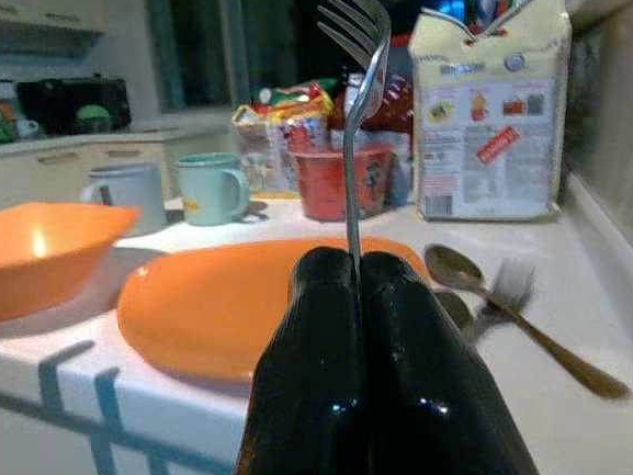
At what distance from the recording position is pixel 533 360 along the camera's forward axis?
0.23 metres

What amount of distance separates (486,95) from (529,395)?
1.042 feet

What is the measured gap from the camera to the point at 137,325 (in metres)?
0.28

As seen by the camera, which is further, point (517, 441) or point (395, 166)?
point (395, 166)

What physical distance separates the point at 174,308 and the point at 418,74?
0.33 metres

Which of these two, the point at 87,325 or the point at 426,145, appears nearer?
the point at 87,325

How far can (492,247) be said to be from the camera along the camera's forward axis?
0.41 meters

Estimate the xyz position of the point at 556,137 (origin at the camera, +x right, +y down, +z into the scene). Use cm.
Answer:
(23.4, -9.7, 42.9)

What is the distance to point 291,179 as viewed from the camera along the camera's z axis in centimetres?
63.7

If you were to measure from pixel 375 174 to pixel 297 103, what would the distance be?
208 mm

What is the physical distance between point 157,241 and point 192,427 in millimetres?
300

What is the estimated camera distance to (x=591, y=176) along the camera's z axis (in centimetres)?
42.2

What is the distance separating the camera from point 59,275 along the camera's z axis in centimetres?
32.4

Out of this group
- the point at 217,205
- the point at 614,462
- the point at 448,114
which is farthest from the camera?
the point at 217,205

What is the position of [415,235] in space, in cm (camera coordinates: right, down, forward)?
(10.2, -0.2, 45.9)

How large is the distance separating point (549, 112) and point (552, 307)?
0.737 feet

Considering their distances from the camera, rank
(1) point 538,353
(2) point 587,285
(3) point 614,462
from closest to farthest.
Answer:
(3) point 614,462 → (1) point 538,353 → (2) point 587,285

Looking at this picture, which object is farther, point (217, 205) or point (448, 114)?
point (217, 205)

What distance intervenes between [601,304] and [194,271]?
0.963ft

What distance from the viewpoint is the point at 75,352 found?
28.2cm

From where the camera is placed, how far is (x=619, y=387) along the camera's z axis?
0.21m

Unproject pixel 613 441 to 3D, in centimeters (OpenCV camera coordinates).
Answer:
(12.2, 8.4, 18.2)

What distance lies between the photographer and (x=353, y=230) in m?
0.14
